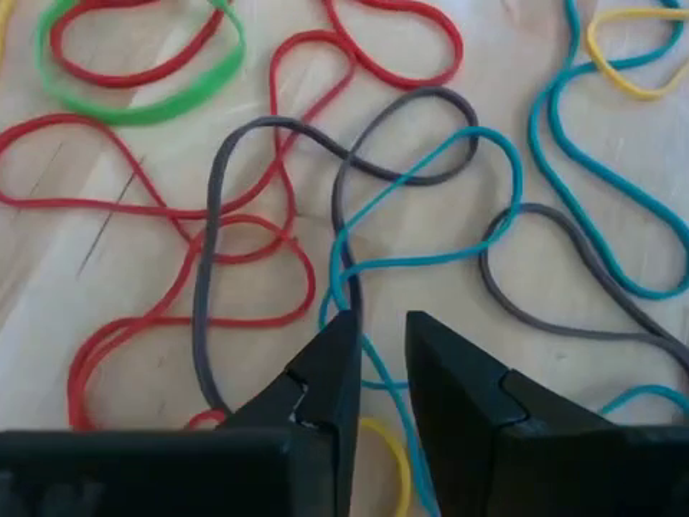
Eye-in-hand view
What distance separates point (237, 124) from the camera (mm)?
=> 142 mm, roughly.
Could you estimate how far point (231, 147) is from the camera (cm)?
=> I'd estimate 13.8 cm.
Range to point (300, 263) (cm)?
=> That's 13.0 cm.
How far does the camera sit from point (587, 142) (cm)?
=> 14.9 cm.
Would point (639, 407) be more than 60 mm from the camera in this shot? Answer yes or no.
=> yes
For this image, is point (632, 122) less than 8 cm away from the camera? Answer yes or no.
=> no
